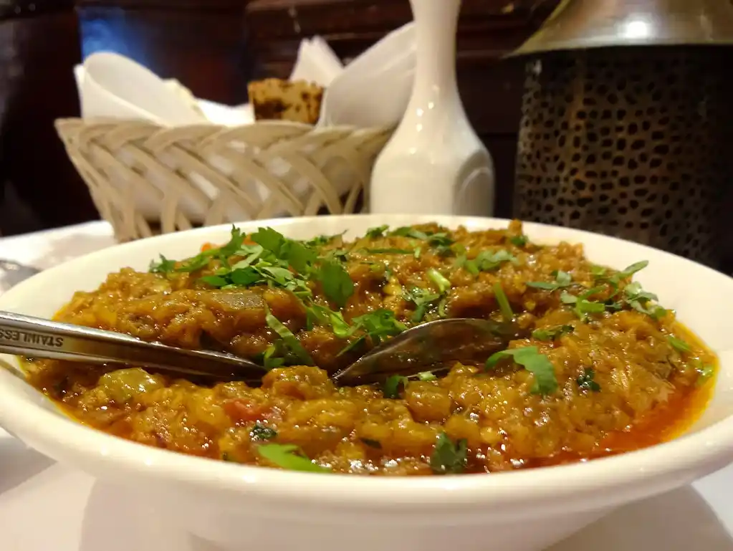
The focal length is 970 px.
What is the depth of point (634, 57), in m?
0.53
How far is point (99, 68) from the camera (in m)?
0.64
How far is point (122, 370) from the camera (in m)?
0.40
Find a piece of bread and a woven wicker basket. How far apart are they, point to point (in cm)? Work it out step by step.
Piece of bread: pixel (285, 100), depth ~ 67.4 cm
Woven wicker basket: pixel (217, 171), depth ~ 58.6 cm
Offset across the image ~ 6.8 cm
Depth offset = 67.4 - 58.6 = 8.8 cm
Distance = sqrt(offset across the image**2 + depth offset**2) = sqrt(6.8**2 + 8.8**2) = 11.1 cm
